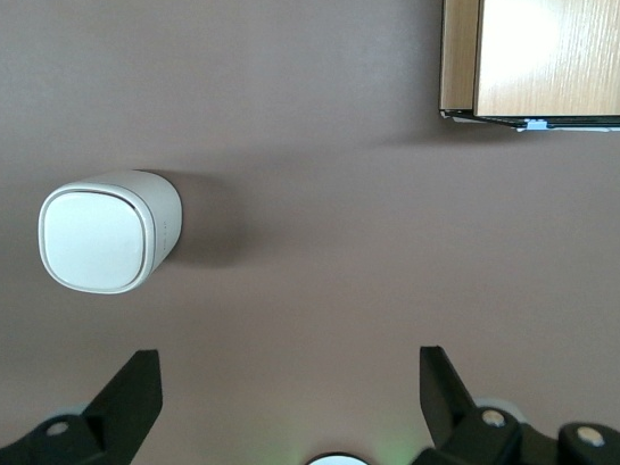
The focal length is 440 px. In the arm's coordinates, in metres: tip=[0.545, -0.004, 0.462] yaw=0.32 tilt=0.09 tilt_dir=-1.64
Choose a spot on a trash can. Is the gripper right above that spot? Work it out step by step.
Trash can: at (107, 232)
Going straight down, the gripper lands at: (328, 160)
Error right in the image ≈ -0.245 m
Error up in the image ≈ -0.057 m
Image right, in the arm's axes = (cos(yaw), sin(yaw)) = (cos(0.32), sin(0.32)) = (0.949, 0.315)
Image up, in the arm's axes = (-sin(yaw), cos(yaw)) = (-0.315, 0.949)
Move = error right × image right + error up × image up = -0.245 × (0.949, 0.315) + (-0.057) × (-0.315, 0.949) = (-0.215, -0.131) m
New position = tip + move = (0.545, -0.004) + (-0.215, -0.131) = (0.330, -0.135) m
Distance to move = √((-0.215)² + (-0.131)²) = 0.252 m
Lined up (within 0.02 m)? 0.252 ≥ 0.02, so no
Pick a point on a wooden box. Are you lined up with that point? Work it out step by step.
Wooden box: at (555, 22)
Going straight down, the gripper lands at: (328, 160)
Error right in the image ≈ 0.225 m
Error up in the image ≈ 0.151 m
Image right, in the arm's axes = (cos(yaw), sin(yaw)) = (cos(0.32), sin(0.32)) = (0.949, 0.315)
Image up, in the arm's axes = (-sin(yaw), cos(yaw)) = (-0.315, 0.949)
Move = error right × image right + error up × image up = 0.225 × (0.949, 0.315) + 0.151 × (-0.315, 0.949) = (0.166, 0.214) m
New position = tip + move = (0.545, -0.004) + (0.166, 0.214) = (0.711, 0.210) m
Distance to move = √(0.166² + 0.214²) = 0.271 m
Lined up (within 0.02 m)? 0.271 ≥ 0.02, so no
